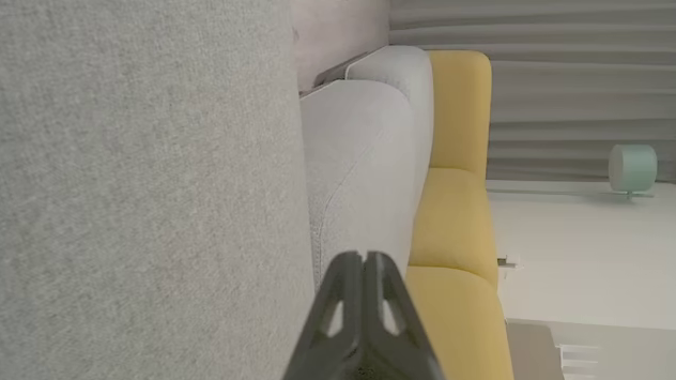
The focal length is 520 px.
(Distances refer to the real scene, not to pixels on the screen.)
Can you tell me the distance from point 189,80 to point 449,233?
180.3 centimetres

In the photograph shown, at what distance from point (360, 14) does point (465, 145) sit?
2.799 ft

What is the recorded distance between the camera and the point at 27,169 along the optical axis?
138 millimetres

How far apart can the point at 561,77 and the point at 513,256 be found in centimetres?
154.7

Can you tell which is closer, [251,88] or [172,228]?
[172,228]

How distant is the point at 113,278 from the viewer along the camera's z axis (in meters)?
0.17

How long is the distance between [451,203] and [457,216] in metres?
0.16

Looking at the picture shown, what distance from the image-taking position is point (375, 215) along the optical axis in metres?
0.86

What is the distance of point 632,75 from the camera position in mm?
3334

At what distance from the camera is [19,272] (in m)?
0.14

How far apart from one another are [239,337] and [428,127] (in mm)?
2083

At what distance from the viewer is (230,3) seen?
10.17 inches

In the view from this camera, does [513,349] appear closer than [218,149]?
No

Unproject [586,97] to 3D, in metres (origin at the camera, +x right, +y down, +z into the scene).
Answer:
(1.654, -0.612, 3.430)

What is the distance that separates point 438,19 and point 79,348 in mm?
3620

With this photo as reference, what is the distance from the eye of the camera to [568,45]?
3.37m

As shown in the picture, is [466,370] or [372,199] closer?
[372,199]

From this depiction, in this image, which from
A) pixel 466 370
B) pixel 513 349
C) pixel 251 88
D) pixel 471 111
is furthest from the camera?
pixel 471 111

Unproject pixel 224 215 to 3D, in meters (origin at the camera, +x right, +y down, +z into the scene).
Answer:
(-0.053, 0.012, 0.246)

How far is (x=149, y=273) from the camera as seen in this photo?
186 mm

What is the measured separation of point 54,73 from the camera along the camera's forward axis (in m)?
0.15

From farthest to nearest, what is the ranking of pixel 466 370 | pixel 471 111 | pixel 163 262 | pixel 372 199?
pixel 471 111 > pixel 466 370 > pixel 372 199 > pixel 163 262

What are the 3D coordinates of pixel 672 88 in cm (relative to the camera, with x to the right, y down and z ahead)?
(217.0, -66.3, 330.7)
